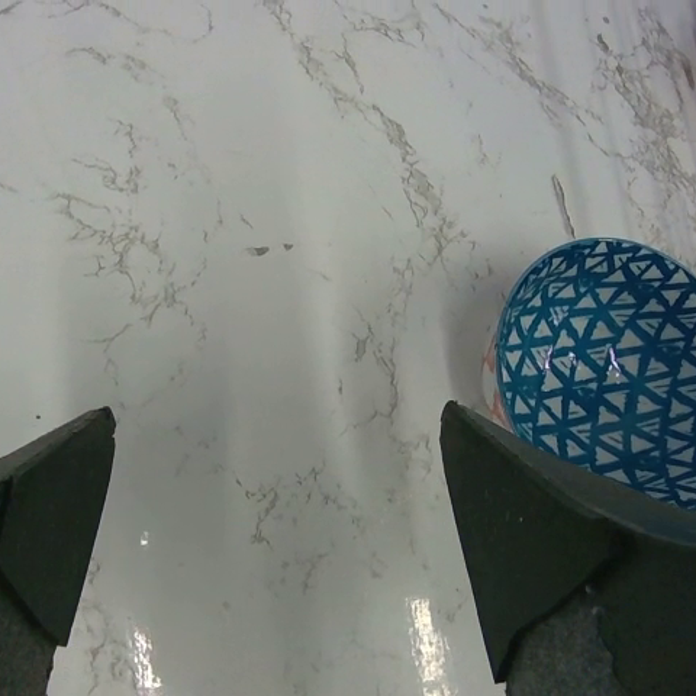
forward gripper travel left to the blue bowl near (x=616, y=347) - 0.09 m.
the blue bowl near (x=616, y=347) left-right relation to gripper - Right.
